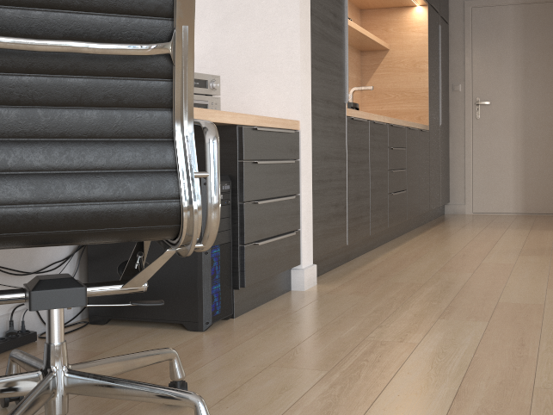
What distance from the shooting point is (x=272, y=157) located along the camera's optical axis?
3039 millimetres

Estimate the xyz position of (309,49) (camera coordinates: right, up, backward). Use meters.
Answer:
(0.15, 0.72, -3.44)

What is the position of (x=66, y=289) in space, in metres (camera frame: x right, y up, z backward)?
(-0.41, -0.16, -1.52)

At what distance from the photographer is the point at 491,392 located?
1893mm

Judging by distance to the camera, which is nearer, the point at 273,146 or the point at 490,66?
the point at 273,146

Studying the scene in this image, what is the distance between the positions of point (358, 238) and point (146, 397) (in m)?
2.89

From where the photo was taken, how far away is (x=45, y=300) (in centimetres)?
150

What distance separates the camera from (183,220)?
1492 mm

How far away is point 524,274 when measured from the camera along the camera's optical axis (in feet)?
12.2

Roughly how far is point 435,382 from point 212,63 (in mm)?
1989

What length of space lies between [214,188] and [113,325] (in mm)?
1416

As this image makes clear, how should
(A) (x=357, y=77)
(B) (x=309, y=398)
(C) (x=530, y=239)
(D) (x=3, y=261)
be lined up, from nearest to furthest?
(B) (x=309, y=398) < (D) (x=3, y=261) < (C) (x=530, y=239) < (A) (x=357, y=77)

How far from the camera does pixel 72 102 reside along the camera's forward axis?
1409mm

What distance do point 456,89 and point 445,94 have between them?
9.3 inches

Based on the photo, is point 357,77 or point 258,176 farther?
point 357,77

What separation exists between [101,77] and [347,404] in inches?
37.7

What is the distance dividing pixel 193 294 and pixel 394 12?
4.55 m

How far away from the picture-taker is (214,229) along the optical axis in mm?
1517

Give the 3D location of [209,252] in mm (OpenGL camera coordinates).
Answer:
(-226, -152, -2607)

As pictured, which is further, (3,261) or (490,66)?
(490,66)

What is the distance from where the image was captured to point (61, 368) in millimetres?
1557

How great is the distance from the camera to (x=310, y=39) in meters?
3.45

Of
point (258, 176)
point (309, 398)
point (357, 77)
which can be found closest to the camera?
point (309, 398)
